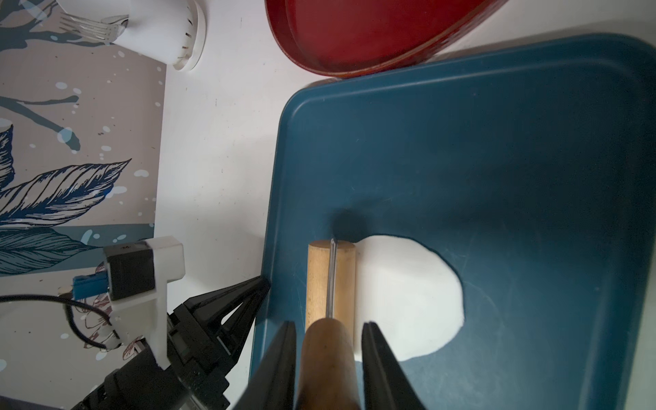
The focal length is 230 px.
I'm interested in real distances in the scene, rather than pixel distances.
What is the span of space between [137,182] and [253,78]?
431mm

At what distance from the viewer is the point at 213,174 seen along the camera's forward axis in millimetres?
367

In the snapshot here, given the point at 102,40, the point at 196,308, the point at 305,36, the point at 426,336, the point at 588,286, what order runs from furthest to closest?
the point at 102,40 → the point at 305,36 → the point at 196,308 → the point at 426,336 → the point at 588,286

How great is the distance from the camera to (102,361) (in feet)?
1.695

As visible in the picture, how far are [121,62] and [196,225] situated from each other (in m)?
0.413

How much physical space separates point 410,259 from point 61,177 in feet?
2.140

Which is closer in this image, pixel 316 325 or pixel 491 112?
pixel 316 325

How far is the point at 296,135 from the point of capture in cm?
25.8

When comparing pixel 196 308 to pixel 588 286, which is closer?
pixel 588 286

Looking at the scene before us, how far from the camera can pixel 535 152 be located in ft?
0.450

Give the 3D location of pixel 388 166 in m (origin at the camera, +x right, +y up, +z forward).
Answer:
(0.049, 0.028, 0.191)

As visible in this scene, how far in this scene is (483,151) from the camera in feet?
0.501

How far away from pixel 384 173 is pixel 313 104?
0.110 metres

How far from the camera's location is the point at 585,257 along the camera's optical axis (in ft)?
0.405

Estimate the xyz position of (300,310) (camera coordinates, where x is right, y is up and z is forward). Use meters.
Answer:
(-0.030, -0.106, 0.241)

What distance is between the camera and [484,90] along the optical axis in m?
0.154

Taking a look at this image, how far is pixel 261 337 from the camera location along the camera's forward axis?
27.5 centimetres

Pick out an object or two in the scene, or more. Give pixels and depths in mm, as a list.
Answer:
- dough [409, 298]: 175 mm
- small pastry roller [318, 283]: 169 mm
- blue board [496, 159]: 148 mm
